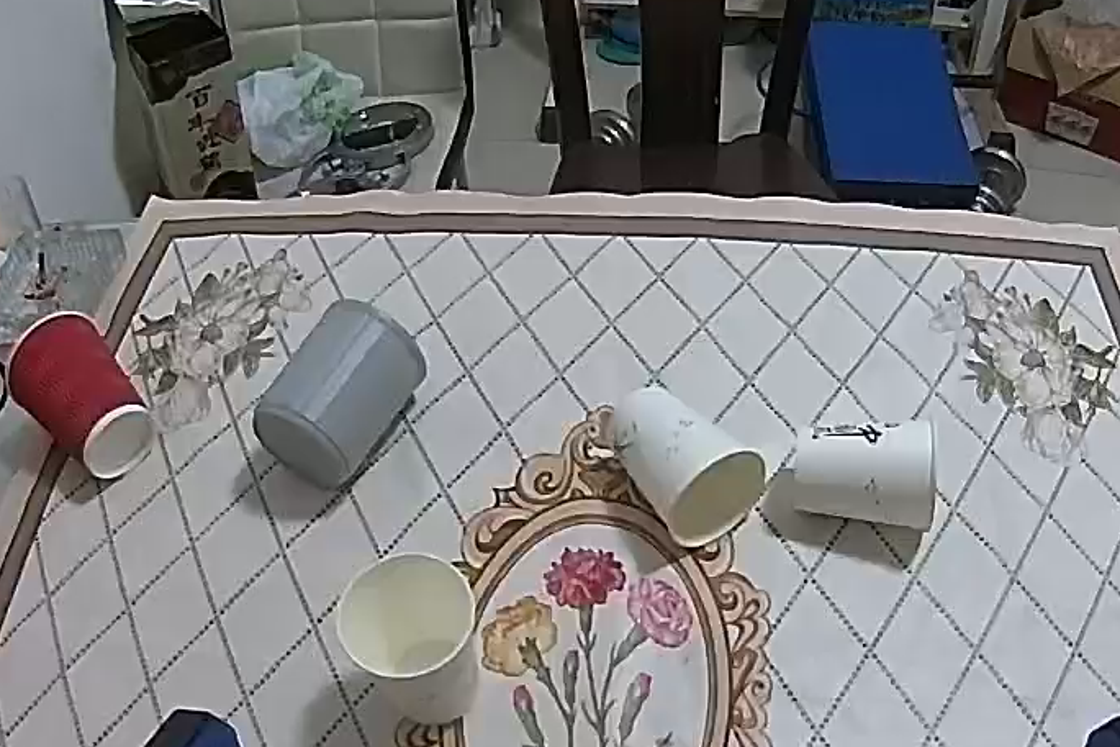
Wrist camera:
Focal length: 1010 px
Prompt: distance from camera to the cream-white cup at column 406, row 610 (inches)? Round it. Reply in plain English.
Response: The cream-white cup at column 406, row 610 appears at a camera distance of 21 in.

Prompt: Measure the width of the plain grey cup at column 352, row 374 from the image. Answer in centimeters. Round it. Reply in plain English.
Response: The width of the plain grey cup at column 352, row 374 is 8 cm.

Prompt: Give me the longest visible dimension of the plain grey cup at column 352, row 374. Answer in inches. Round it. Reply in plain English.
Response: The estimate for the length of the plain grey cup at column 352, row 374 is 5 in.

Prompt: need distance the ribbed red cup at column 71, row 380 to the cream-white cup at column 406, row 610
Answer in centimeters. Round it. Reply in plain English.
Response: The real-world distance between the ribbed red cup at column 71, row 380 and the cream-white cup at column 406, row 610 is approximately 32 cm.

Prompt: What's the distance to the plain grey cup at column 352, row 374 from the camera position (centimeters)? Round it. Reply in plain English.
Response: Measured from the camera, the plain grey cup at column 352, row 374 is 63 cm away.

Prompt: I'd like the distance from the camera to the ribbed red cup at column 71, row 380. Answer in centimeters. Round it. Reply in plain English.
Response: Looking through the camera, the ribbed red cup at column 71, row 380 is about 63 cm away.

